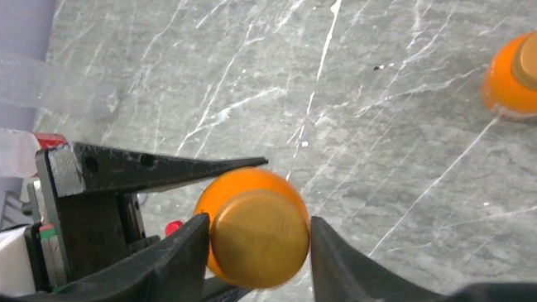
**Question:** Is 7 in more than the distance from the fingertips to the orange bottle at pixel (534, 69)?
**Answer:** no

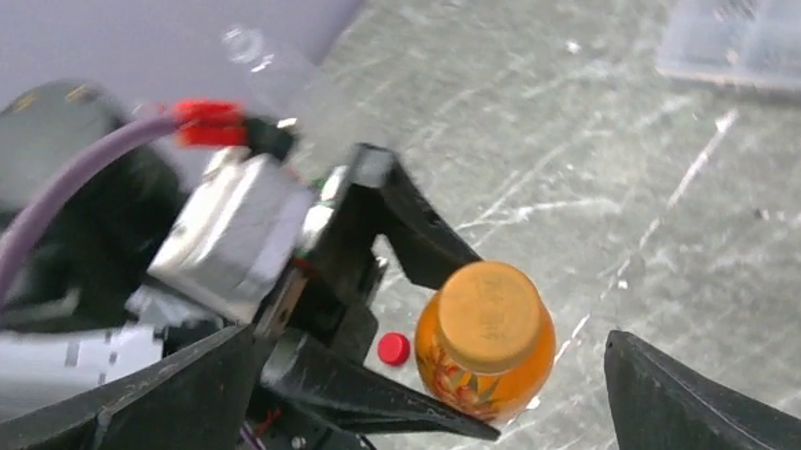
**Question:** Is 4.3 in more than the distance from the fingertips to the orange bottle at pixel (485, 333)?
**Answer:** yes

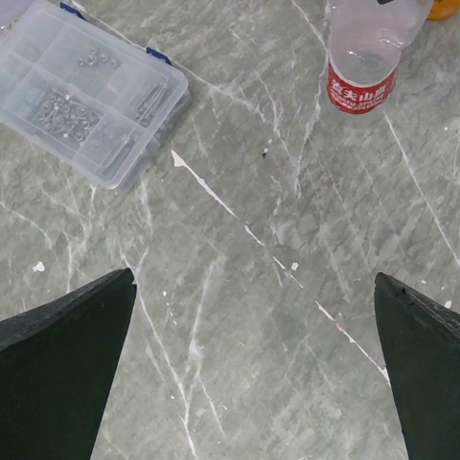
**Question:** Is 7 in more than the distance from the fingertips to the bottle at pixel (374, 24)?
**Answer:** no

